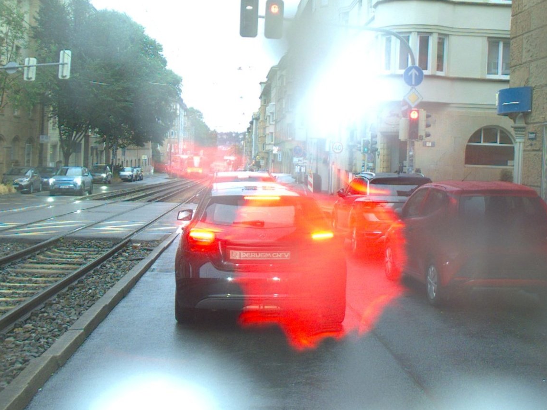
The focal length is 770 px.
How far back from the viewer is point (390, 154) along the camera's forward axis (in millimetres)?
35584

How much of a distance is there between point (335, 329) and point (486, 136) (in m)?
33.8

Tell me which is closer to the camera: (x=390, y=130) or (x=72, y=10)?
(x=390, y=130)

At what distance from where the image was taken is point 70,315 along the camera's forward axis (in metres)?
8.29

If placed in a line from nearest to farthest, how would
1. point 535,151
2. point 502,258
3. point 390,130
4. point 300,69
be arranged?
1. point 502,258
2. point 535,151
3. point 390,130
4. point 300,69

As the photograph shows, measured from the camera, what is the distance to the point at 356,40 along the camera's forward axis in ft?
146

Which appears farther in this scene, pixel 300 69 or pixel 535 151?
pixel 300 69

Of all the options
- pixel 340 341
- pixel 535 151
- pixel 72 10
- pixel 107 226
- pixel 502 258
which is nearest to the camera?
pixel 340 341

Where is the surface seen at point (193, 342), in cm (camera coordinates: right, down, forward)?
(-77, 126, 750)

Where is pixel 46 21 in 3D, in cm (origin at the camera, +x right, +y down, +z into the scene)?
(-1630, -1254, 5473)

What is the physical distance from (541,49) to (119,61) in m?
43.3

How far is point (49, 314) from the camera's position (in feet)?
28.1

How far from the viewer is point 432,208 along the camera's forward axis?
973 cm

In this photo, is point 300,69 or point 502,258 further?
point 300,69

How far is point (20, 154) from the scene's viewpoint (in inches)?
2284

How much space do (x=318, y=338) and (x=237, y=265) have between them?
1.03 meters

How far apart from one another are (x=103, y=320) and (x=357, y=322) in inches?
101

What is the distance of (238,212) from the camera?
762 cm

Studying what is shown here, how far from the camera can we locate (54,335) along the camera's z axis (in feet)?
23.7

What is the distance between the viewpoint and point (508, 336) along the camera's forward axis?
29.6 feet

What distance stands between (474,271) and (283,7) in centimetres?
1399

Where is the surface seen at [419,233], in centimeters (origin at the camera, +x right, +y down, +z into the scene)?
(191, 35, 1023)

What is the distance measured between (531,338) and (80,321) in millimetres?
5103
